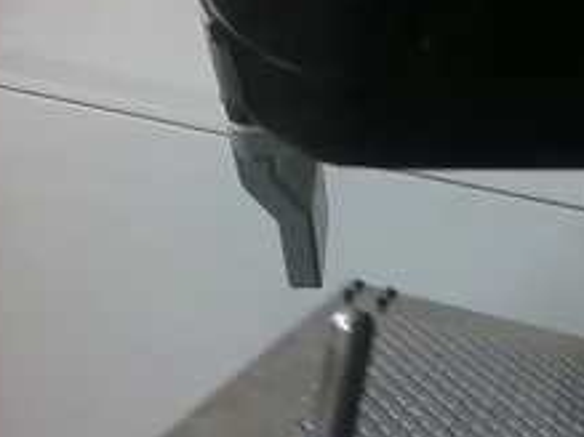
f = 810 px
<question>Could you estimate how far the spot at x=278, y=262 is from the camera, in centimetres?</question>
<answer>125.8</answer>
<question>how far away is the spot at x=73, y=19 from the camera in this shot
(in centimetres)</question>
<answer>159.7</answer>
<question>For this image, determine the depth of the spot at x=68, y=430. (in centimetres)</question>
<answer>148.2</answer>
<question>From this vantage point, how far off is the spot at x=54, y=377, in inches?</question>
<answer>57.7</answer>
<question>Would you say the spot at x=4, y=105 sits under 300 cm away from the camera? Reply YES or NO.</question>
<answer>YES</answer>
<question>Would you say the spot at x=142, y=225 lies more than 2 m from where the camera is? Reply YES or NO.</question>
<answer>NO</answer>
